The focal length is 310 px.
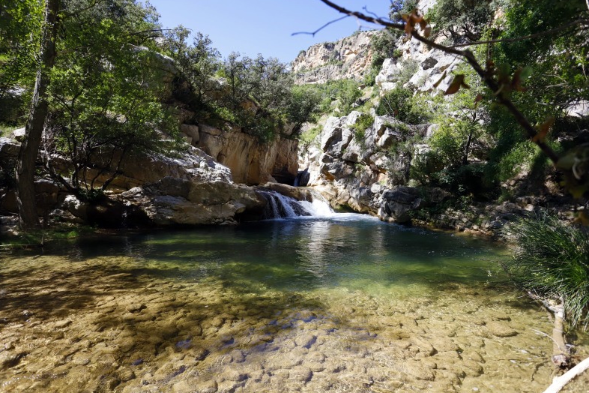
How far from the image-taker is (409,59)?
41159 millimetres

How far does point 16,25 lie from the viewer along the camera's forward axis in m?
8.44

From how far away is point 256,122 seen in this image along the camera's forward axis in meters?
26.9

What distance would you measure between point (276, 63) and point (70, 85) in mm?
22413

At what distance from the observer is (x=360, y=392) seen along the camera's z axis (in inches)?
128

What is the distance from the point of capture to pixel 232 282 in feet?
21.6

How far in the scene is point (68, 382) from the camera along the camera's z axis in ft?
10.4

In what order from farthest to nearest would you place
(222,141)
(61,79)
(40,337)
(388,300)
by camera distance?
(222,141)
(61,79)
(388,300)
(40,337)

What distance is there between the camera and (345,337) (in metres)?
4.32

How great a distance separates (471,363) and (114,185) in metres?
16.4

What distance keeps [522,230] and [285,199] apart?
1664cm

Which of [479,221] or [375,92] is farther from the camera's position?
[375,92]

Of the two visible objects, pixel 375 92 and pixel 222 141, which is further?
pixel 375 92

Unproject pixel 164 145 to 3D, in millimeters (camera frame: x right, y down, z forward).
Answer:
(-5811, -2261, 13907)

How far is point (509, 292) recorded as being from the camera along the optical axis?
6.11 meters

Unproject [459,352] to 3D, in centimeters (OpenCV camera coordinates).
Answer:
(212, 201, 399)

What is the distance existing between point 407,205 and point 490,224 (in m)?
5.20

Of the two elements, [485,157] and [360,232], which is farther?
[485,157]

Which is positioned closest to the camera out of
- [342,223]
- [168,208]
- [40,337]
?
[40,337]

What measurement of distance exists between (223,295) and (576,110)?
20.9 metres

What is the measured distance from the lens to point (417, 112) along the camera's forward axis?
2443 cm

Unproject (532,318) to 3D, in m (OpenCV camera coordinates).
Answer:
(3.76, 1.93, 4.91)

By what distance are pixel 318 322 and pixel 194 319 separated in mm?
1892
